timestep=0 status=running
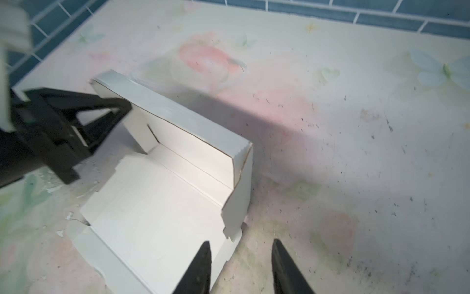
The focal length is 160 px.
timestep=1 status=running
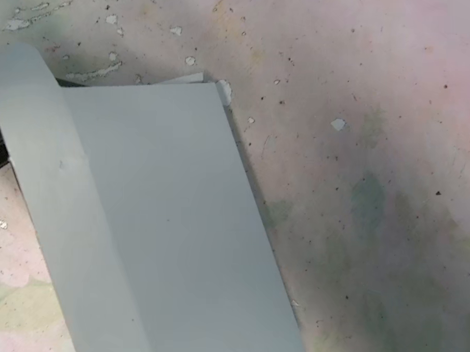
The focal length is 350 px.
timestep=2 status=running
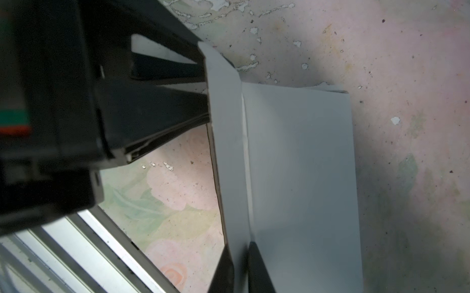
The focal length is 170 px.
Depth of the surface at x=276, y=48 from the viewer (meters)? Estimated at 0.185 meters.
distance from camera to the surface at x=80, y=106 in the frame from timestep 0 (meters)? Around 0.175 meters.
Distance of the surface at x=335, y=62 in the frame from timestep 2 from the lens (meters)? Close to 0.193 meters.
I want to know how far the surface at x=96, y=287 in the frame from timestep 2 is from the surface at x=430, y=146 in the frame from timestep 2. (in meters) The distance is about 0.407 meters.
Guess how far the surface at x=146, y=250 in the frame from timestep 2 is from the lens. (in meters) Somewhere near 0.170 meters.
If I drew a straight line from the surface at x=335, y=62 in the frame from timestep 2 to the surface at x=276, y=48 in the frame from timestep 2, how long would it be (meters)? Somewhere around 0.069 meters.
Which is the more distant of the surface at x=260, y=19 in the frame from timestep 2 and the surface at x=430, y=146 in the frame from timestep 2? The surface at x=430, y=146 in the frame from timestep 2, by depth.
